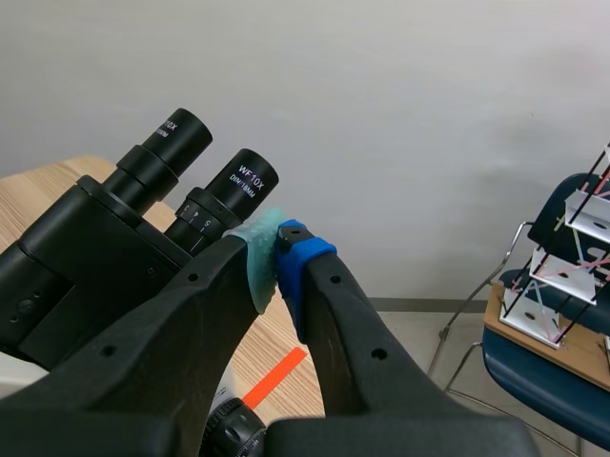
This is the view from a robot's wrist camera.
The eyepieces at (243, 186) is how far from the camera? I need it in mm. Format: JSON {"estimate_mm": 189}
Please verify whether the lens is less than 490 mm from the spot at pixel (260, 110). Format: JSON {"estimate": false}
Give me the depth of the spot at pixel (388, 90). I need it in mm. Format: JSON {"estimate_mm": 1023}
Estimate depth: the spot at pixel (469, 229). I need it in mm. Format: JSON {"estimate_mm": 1360}
For this image, determine the depth of the spot at pixel (329, 219). I need it in mm. Format: JSON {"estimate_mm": 1286}
